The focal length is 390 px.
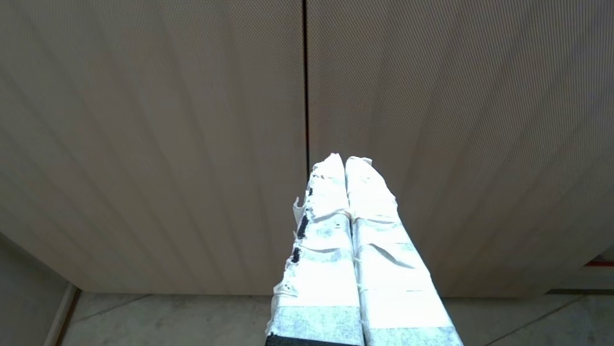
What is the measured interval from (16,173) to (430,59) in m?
0.424

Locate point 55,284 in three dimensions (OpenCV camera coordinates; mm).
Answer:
(-460, 204, 703)

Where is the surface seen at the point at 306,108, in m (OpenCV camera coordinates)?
(0.000, -0.052, 0.323)

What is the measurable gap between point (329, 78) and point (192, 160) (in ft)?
0.543

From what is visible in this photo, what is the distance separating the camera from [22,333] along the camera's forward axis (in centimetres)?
62.5

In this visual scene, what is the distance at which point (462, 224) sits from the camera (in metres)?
0.476

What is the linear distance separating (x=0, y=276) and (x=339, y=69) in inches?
24.32

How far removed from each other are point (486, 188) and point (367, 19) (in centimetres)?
24.6

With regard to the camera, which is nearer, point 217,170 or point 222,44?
point 222,44

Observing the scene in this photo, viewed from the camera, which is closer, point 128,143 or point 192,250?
point 128,143

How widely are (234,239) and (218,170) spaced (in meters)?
0.155

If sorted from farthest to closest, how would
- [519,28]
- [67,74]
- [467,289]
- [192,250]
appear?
[467,289]
[192,250]
[67,74]
[519,28]

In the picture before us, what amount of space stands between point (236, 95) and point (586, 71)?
0.265 m

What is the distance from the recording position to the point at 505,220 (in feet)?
1.531

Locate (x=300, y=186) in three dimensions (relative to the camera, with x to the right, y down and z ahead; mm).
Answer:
(-7, 15, 414)

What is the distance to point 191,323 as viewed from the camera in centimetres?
72.1

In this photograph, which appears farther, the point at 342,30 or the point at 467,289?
the point at 467,289

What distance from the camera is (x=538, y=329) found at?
0.705 meters

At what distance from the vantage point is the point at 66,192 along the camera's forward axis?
1.429ft

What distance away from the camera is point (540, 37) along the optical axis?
266 mm

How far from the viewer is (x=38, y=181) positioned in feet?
1.382

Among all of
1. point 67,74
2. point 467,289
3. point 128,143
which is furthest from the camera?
point 467,289

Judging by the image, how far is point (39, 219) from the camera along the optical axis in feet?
1.607
